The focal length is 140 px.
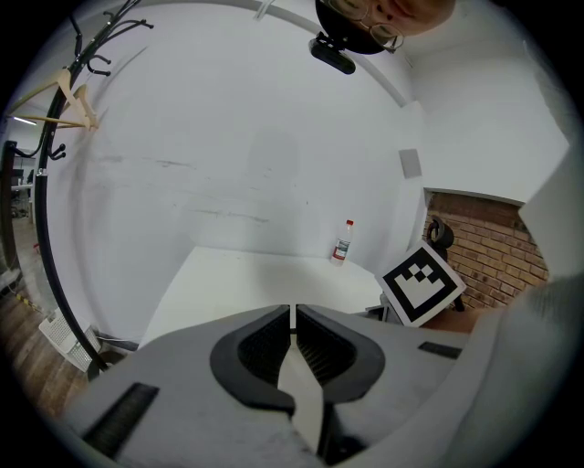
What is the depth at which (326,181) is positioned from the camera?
0.632m

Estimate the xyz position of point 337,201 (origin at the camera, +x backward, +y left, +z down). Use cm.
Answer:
(-68.2, -23.1, -15.7)

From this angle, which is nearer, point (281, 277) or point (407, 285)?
point (407, 285)

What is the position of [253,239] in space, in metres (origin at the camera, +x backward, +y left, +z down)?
(-0.557, 0.162, 0.033)

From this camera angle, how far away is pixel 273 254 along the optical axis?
1.976 feet

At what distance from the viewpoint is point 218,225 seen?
1.605ft

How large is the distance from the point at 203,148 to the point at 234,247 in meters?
0.396

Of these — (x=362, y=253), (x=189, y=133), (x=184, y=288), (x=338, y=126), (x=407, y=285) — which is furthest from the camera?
(x=362, y=253)

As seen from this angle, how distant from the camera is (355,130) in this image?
635 mm

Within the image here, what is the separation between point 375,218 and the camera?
841mm

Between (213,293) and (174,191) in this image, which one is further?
(174,191)

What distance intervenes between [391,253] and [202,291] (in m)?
1.217

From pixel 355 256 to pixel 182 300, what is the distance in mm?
880

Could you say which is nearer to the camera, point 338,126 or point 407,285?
point 407,285

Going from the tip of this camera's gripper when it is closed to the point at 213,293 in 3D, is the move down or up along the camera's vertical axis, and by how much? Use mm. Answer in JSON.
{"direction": "down", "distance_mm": 88}

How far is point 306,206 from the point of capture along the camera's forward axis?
2.032ft

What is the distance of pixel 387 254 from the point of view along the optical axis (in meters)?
0.986

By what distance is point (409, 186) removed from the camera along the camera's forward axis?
87.9 cm

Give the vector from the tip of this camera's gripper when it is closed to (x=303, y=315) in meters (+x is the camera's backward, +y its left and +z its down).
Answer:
(0.017, 0.000, 0.009)

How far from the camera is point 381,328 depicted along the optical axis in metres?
0.061

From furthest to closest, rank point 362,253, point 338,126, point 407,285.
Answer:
point 362,253, point 338,126, point 407,285

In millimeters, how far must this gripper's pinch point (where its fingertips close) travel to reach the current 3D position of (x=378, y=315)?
90

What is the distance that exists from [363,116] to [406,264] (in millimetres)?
962

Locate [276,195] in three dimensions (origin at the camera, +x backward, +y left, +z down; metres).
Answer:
(-0.557, 0.064, -0.152)

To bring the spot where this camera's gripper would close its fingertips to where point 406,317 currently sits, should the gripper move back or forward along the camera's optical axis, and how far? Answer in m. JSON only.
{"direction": "back", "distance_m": 0.024}

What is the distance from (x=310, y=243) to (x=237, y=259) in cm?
35.4

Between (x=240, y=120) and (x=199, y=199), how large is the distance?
1.126ft
